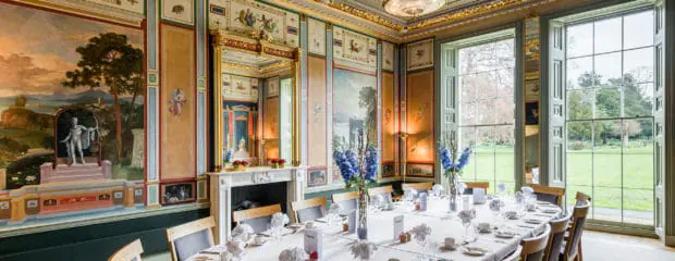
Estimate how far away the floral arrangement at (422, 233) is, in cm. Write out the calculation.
Edges: (410, 231), (431, 231)
Actual span ≈ 13.3 cm
Span in the image = 431 − 410 = 21 px
Focal length ≈ 380 px
Distance = focal length × actual span / span in the image = 380 × 13.3 / 21 = 240.7 cm
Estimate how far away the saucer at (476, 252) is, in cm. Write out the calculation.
Edges: (462, 250), (486, 252)
Actual span ≈ 16.0 cm
Span in the image = √((486 − 462)² + (252 − 250)²) = 24 px
Distance = focal length × actual span / span in the image = 380 × 16.0 / 24 = 253.3 cm
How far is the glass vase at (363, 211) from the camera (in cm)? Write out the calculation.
Edges: (363, 189), (361, 240)
Actual span ≈ 38.2 cm
Span in the image = √((363 − 361)² + (240 − 189)²) = 51 px
Distance = focal length × actual span / span in the image = 380 × 38.2 / 51 = 284.6 cm
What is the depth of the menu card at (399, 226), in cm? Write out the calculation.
Edges: (397, 215), (397, 240)
Actual span ≈ 18.9 cm
Span in the image = 240 − 215 = 25 px
Distance = focal length × actual span / span in the image = 380 × 18.9 / 25 = 287.3 cm
